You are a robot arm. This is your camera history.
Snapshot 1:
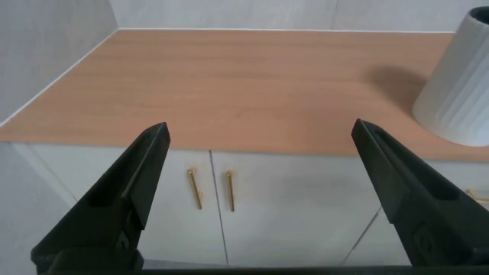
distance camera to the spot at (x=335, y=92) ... 58.5 centimeters
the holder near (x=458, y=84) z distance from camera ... 41.1 centimeters
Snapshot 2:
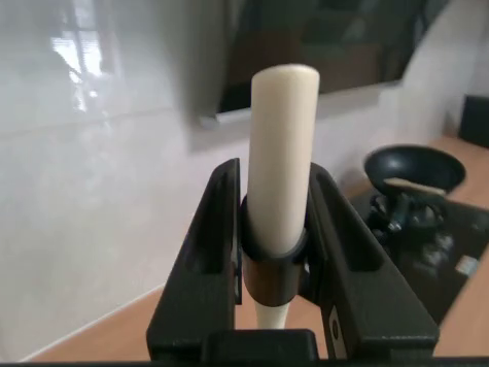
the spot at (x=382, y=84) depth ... 110.2 centimeters
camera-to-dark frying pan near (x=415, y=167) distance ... 113.5 centimeters
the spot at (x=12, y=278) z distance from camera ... 56.0 centimeters
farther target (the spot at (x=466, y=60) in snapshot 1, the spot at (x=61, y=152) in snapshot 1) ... the spot at (x=61, y=152) in snapshot 1
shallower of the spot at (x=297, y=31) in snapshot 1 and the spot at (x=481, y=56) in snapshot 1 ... the spot at (x=481, y=56) in snapshot 1
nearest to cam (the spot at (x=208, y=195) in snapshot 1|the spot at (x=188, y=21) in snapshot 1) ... the spot at (x=208, y=195) in snapshot 1
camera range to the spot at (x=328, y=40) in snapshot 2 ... 73.9 centimeters
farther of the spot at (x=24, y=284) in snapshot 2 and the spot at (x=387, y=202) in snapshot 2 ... the spot at (x=387, y=202) in snapshot 2
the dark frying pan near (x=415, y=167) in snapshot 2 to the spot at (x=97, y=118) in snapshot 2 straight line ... 100.9 centimeters
